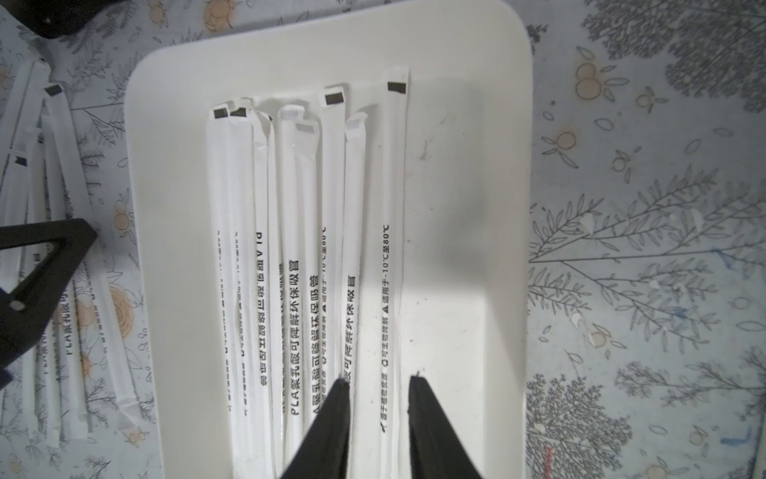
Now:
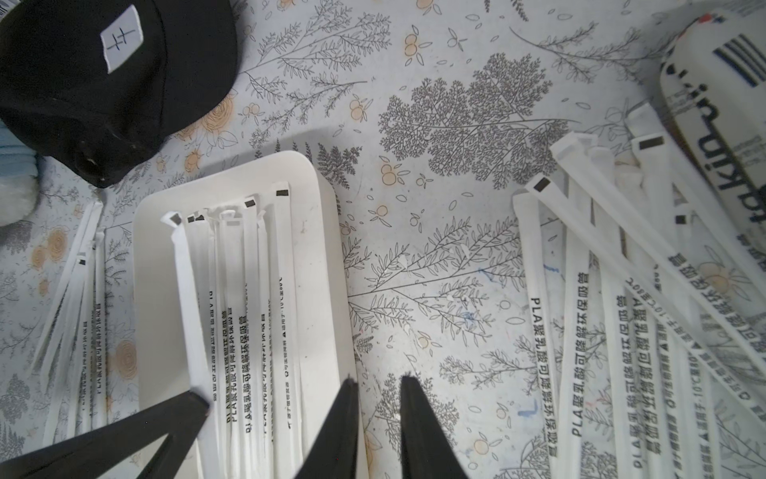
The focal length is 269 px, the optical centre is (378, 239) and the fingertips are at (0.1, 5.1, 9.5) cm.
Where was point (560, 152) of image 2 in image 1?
out of view
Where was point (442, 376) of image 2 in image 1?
[618, 385]
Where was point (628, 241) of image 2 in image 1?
out of view
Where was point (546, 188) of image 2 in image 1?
out of view
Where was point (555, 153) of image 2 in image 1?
out of view
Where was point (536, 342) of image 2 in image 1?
out of view
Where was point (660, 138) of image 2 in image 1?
out of view
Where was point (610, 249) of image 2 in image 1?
out of view
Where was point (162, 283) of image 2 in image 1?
[179, 210]
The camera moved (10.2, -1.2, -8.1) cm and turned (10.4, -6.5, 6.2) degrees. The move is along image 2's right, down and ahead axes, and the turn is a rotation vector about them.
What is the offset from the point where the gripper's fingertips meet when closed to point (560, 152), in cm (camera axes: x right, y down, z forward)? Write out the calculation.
In image 1: out of view, so can't triangulate
Depth ≈ 16.4 cm
Right of the camera ≈ 11.1 cm
Down from the camera ≈ -5.0 cm
From the fingertips = (right, down, depth) − fingertips = (11.1, -5.0, 16.4) − (0.1, 5.1, 9.5) = (11.0, -10.1, 6.9) cm
Is that point where the fingertips would close? no
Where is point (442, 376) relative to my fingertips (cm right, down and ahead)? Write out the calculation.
In image 1: (618, 385)
Lens distortion: small
With the camera's turn undone = (618, 385) rotated by (-10.4, 6.5, -6.2) degrees = (740, 445)
Disparity in x = 740 − 442 = 298 px
Pixels from centre = 740 − 378 = 362 px
Depth = (focal length × move right − pixels from centre × move ahead) ÷ disparity = (269 × 10.2 − 362 × (-8.1)) ÷ 298 = (2743.8 − (-2932.2)) ÷ 298 = 5676 ÷ 298 = 19.0 cm
Right of the camera ≈ 4.5 cm
Down from the camera ≈ 9.0 cm
From the fingertips = (right, down, depth) − fingertips = (4.5, 9.0, 19.0) − (0.1, 5.1, 9.5) = (4.4, 3.9, 9.5) cm
Is that point where the fingertips would close? no
